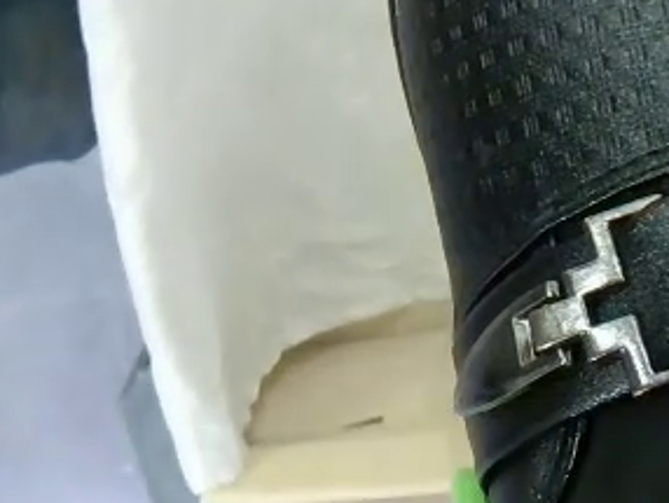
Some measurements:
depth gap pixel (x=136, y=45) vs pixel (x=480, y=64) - 12.1 centimeters
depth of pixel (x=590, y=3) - 10.0 centimeters
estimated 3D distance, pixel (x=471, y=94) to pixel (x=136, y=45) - 14.6 centimeters
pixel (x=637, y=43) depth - 9.6 centimeters
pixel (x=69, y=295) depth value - 145.3 centimeters
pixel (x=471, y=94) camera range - 11.6 centimeters
